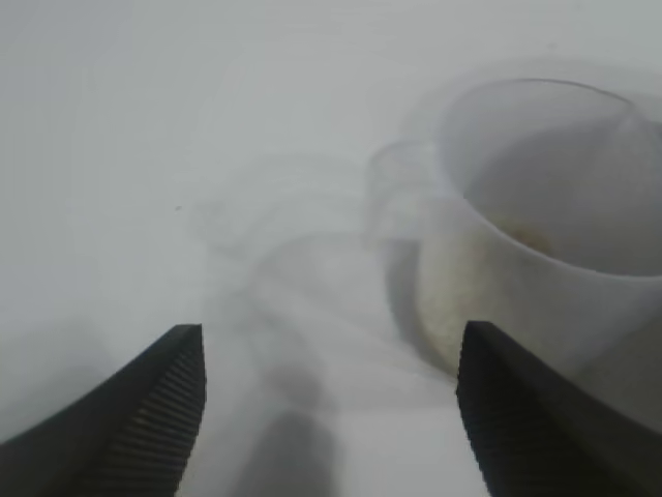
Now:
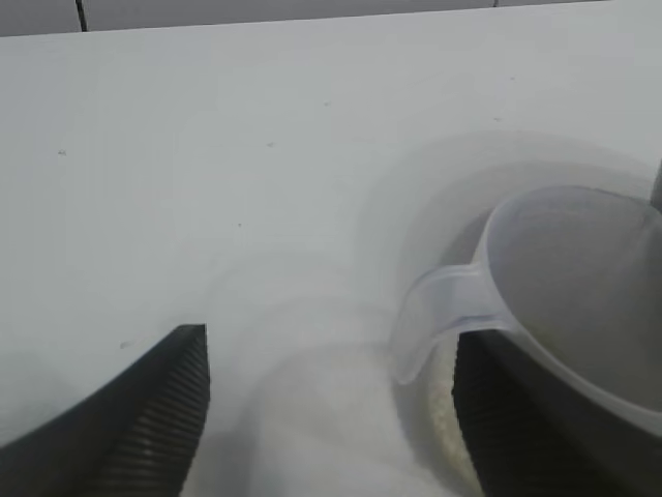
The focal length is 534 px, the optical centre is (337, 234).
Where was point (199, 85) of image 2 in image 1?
out of view
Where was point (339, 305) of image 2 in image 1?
[357, 205]
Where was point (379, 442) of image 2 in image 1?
[366, 318]
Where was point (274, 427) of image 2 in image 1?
[278, 293]
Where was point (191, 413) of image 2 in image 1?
on the gripper
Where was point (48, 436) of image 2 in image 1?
on the gripper
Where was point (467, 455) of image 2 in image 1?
[442, 336]
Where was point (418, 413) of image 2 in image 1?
[408, 300]
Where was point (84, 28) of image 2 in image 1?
out of view
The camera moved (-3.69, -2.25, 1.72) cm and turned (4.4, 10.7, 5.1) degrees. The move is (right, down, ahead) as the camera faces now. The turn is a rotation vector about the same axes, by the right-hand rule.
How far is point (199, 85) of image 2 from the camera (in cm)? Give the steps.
Match in image 1: out of view, so can't triangulate
Depth ~ 32.1 cm
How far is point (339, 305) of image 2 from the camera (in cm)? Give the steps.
Match in image 1: (357, 205)
Lens distortion: small
Corrected for the turn = (357, 205) rotated by (-4.4, -10.7, -5.1) degrees = (256, 249)
Disparity in x = 256 - 339 = -83 px
Pixels from centre = 256 - 337 = -81 px
Depth = (focal length * move right - pixels from centre * move ahead) / disparity = (534 * (-3.69) - (-81) * 1.72) / (-83) = (-1970.46 - (-139.32)) / (-83) = -1831.14 / (-83) = 22.1 cm
